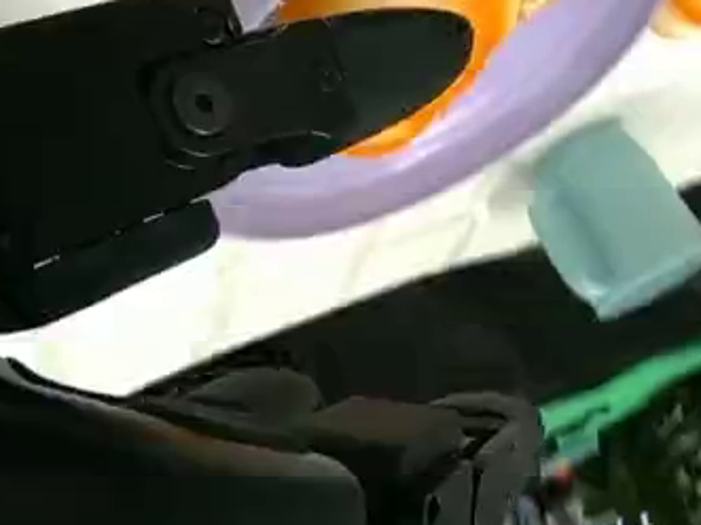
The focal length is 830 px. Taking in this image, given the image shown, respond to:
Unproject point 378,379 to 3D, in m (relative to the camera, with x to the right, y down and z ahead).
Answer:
(0.030, 0.126, 0.884)

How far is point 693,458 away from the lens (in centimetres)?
375.3

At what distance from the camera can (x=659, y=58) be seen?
1.433ft

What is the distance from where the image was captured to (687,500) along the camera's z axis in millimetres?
3770

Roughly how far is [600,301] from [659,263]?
0.039 metres

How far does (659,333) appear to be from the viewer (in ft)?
3.134

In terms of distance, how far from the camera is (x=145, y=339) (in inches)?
17.80

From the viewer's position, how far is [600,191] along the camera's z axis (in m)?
0.459

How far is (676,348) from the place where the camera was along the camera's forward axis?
37.72 inches

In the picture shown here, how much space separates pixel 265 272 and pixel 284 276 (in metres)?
0.019

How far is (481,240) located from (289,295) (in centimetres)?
15.9

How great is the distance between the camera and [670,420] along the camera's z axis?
3.833 metres

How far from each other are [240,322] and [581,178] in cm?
21.5

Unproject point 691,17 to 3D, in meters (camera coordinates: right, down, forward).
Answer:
(0.142, -0.102, 0.343)

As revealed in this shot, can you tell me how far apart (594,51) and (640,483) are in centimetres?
397.6

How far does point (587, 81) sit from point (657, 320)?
0.675m

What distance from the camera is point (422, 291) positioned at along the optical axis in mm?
940

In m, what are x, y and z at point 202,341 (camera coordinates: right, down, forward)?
(-0.087, 0.047, 0.493)
